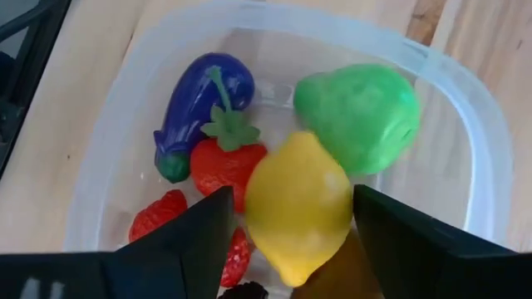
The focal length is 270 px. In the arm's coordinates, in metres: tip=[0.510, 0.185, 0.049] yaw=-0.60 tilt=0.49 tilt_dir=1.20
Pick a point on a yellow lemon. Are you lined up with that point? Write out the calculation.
Yellow lemon: at (300, 207)
Spot straight below the gripper: (297, 197)
Error right in the picture ≈ 0.002 m
Error up in the picture ≈ -0.002 m
Picture right, in the arm's axes = (cos(yaw), sin(yaw)) = (cos(-0.60), sin(-0.60)) = (0.825, -0.565)
Picture up, in the arm's axes = (-sin(yaw), cos(yaw)) = (0.565, 0.825)
Move = error right × picture right + error up × picture up = 0.002 × (0.825, -0.565) + (-0.002) × (0.565, 0.825) = (0.001, -0.003) m
Goal = tip + move = (0.510, 0.185) + (0.001, -0.003) = (0.511, 0.182) m
Distance to move = √(0.001² + (-0.003)²) = 0.003 m
Lined up (within 0.02 m)? 0.003 < 0.02, so yes
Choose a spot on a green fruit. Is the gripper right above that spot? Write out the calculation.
Green fruit: at (357, 112)
Spot straight below the gripper: (297, 197)
Error right in the picture ≈ 0.024 m
Error up in the picture ≈ 0.034 m
Picture right, in the arm's axes = (cos(yaw), sin(yaw)) = (cos(-0.60), sin(-0.60)) = (0.825, -0.565)
Picture up, in the arm's axes = (-sin(yaw), cos(yaw)) = (0.565, 0.825)
Move = error right × picture right + error up × picture up = 0.024 × (0.825, -0.565) + 0.034 × (0.565, 0.825) = (0.039, 0.014) m
Goal = tip + move = (0.510, 0.185) + (0.039, 0.014) = (0.549, 0.199) m
Distance to move = √(0.039² + 0.014²) = 0.041 m
Lined up (within 0.02 m)? 0.041 ≥ 0.02, so no
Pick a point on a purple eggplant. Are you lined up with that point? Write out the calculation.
Purple eggplant: at (199, 99)
Spot straight below the gripper: (297, 197)
Error right in the picture ≈ -0.044 m
Error up in the picture ≈ 0.043 m
Picture right, in the arm's axes = (cos(yaw), sin(yaw)) = (cos(-0.60), sin(-0.60)) = (0.825, -0.565)
Picture up, in the arm's axes = (-sin(yaw), cos(yaw)) = (0.565, 0.825)
Move = error right × picture right + error up × picture up = -0.044 × (0.825, -0.565) + 0.043 × (0.565, 0.825) = (-0.012, 0.060) m
Goal = tip + move = (0.510, 0.185) + (-0.012, 0.060) = (0.498, 0.245) m
Distance to move = √((-0.012)² + 0.060²) = 0.061 m
Lined up (within 0.02 m)? 0.061 ≥ 0.02, so no
